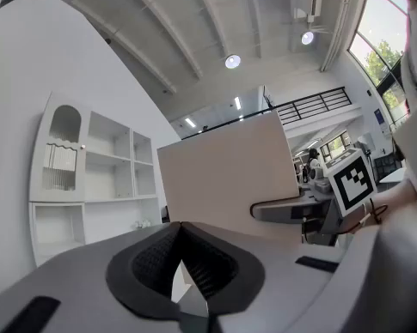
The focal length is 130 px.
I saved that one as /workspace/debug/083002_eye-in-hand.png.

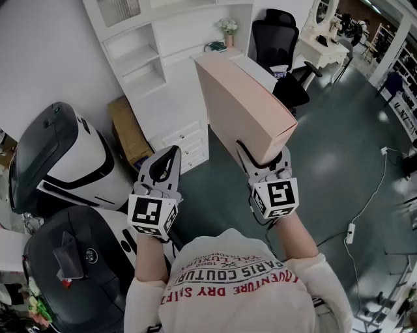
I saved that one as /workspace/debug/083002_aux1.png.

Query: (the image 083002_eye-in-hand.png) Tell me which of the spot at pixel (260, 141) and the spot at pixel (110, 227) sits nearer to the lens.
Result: The spot at pixel (260, 141) is nearer the lens.
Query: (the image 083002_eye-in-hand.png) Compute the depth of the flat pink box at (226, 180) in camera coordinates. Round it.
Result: It's about 22 cm away.
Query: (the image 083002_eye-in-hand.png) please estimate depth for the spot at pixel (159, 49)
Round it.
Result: The spot at pixel (159, 49) sits about 323 cm away.
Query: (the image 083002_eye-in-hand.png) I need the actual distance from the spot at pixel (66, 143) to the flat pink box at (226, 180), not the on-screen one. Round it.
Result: It's about 79 cm.
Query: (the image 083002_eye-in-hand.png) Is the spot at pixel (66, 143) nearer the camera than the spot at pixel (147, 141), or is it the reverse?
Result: The spot at pixel (66, 143) is nearer the lens.
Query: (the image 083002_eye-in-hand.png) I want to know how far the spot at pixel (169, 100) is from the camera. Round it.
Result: It's about 522 cm away.
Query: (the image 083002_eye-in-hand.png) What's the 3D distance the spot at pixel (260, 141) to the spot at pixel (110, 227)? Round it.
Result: That's roughly 113 cm.
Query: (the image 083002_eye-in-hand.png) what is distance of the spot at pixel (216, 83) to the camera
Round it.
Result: Estimated at 503 cm.
